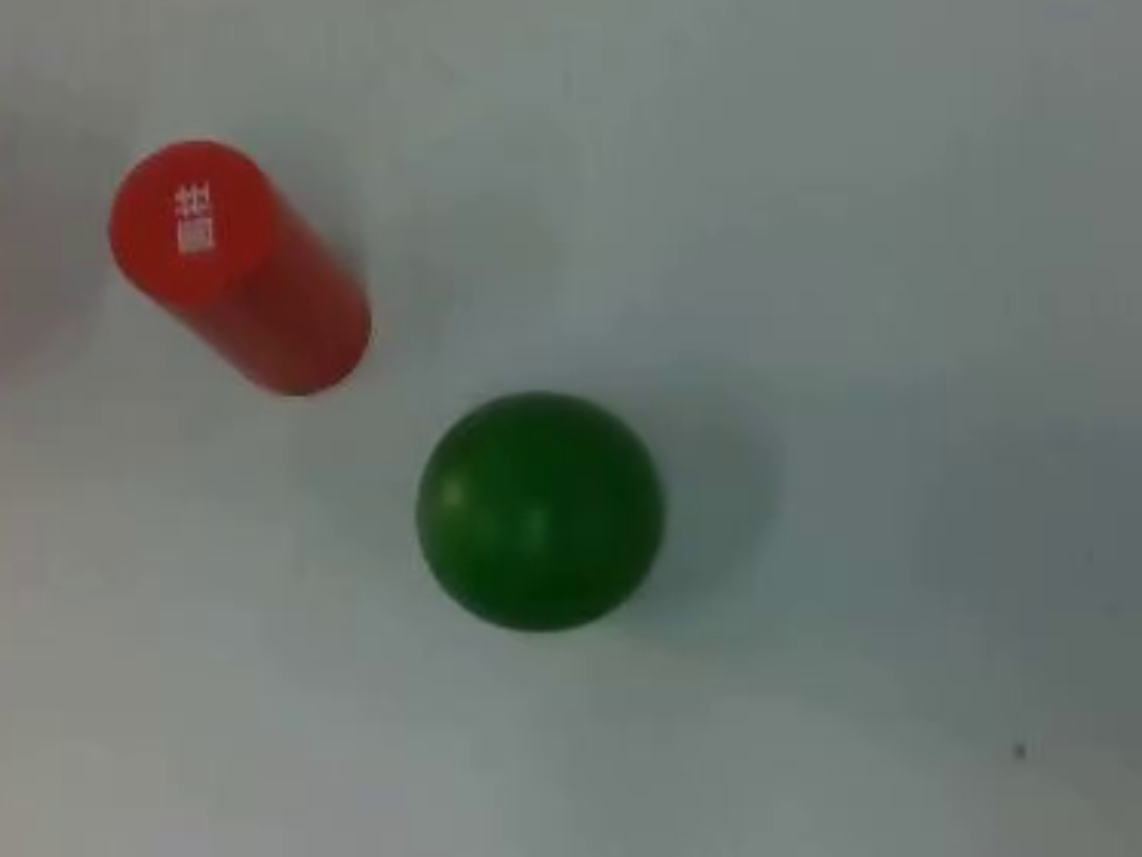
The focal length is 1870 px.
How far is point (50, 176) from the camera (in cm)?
38.5
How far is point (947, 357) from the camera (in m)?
0.357
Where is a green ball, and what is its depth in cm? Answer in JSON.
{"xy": [541, 508], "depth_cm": 31.9}
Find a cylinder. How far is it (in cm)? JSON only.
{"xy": [240, 268], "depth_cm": 31.2}
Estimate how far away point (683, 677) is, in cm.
34.9
